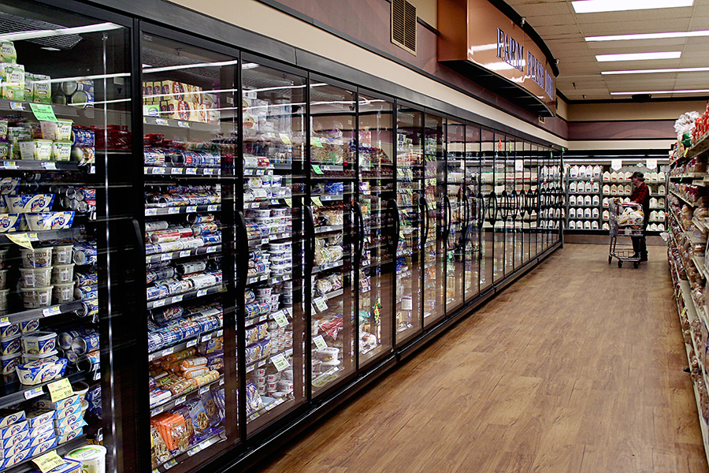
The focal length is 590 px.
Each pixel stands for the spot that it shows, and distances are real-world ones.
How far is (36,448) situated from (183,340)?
2.60 feet

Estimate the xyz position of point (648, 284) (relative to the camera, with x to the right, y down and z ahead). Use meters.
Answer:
(4.50, 0.74, 8.95)

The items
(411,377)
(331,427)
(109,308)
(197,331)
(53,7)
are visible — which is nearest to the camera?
(53,7)

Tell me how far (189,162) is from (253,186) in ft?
1.90

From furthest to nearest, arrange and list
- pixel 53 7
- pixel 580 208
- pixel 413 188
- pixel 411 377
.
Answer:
pixel 580 208, pixel 413 188, pixel 411 377, pixel 53 7

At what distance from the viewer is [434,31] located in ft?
19.7

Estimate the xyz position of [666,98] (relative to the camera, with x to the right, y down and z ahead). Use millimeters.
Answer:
(8080, -3565, 15195)

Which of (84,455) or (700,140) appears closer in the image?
(84,455)

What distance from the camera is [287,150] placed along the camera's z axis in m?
3.53

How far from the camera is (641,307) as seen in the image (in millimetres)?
7355

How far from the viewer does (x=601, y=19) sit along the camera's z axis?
25.2 feet

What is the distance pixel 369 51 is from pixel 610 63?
7.75 meters

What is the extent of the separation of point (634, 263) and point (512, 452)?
9023mm

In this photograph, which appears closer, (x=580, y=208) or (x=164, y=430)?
(x=164, y=430)

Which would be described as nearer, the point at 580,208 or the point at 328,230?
the point at 328,230

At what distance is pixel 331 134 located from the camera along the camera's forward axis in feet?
13.8

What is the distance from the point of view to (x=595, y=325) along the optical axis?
6.41 m

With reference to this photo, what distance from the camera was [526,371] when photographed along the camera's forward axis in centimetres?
480

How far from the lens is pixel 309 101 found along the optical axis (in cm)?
356

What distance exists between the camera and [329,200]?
416cm

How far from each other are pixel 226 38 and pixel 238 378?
1.68 metres

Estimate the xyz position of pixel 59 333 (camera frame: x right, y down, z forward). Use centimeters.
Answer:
(-118, 39, 234)

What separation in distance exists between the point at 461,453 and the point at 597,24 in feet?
22.0
